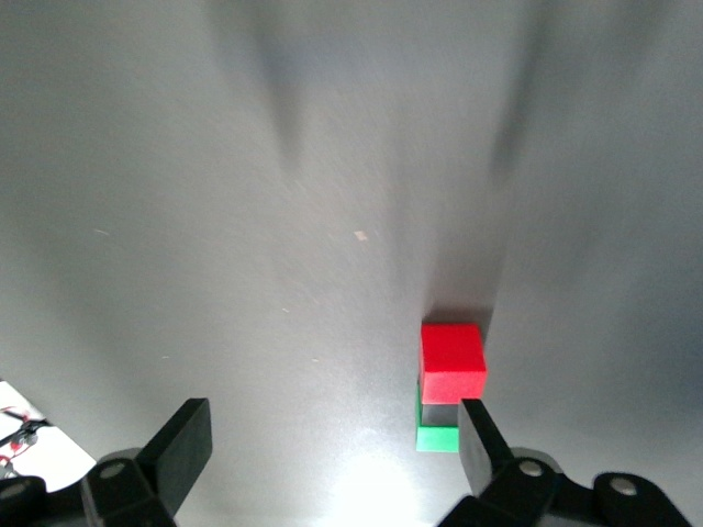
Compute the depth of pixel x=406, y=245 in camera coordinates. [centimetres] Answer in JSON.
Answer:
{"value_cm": 22.1}
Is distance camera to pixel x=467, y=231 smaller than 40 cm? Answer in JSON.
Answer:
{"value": true}
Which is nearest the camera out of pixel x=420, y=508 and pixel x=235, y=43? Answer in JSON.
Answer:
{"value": "pixel x=235, y=43"}
